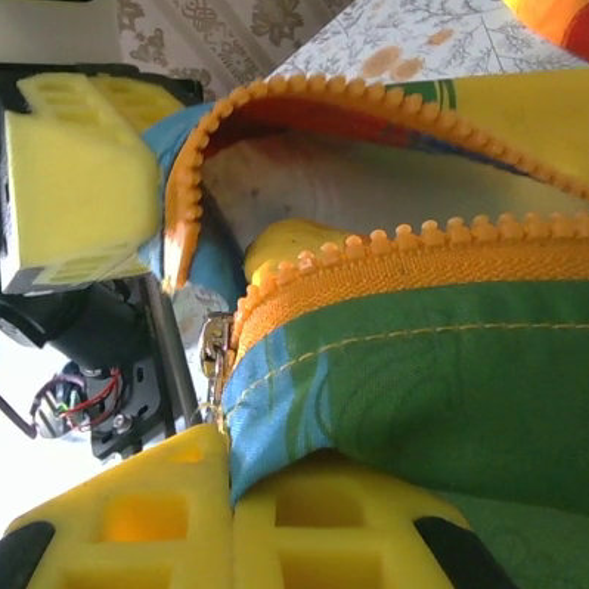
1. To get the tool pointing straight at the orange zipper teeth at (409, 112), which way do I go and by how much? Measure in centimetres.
Adjust 3.2 centimeters right and 4.8 centimeters up.
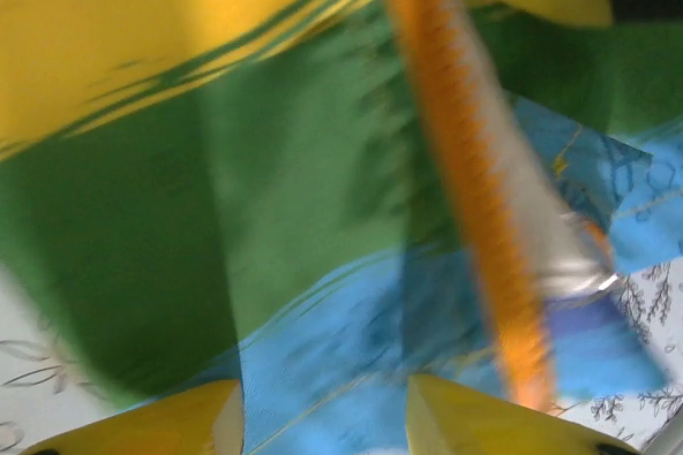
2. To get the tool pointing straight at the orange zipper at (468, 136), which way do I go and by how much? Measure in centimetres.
Adjust 3.4 centimeters right and 4.7 centimeters up.
